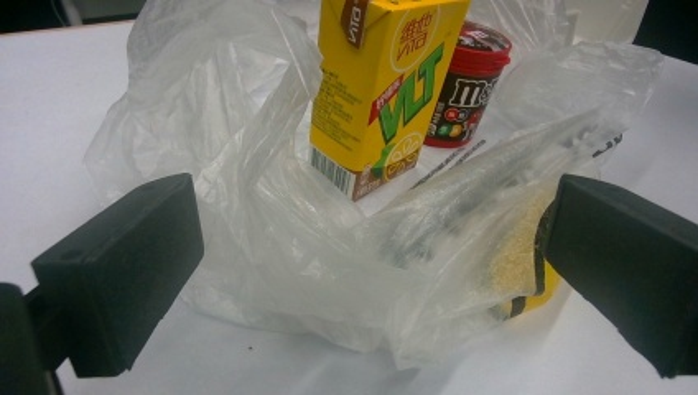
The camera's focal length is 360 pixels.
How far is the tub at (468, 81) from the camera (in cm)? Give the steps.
Physical size: about 8.4 cm
Edges: (451, 147), (490, 29)
Size in pixels = sqrt((490 - 451)^2 + (147 - 29)^2) = 124 px
Distance = focal length * physical size / size in pixels = 360 * 8.4 / 124 = 24.4 cm
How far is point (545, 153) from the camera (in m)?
0.197
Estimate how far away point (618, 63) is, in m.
0.249
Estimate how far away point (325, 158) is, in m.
0.203
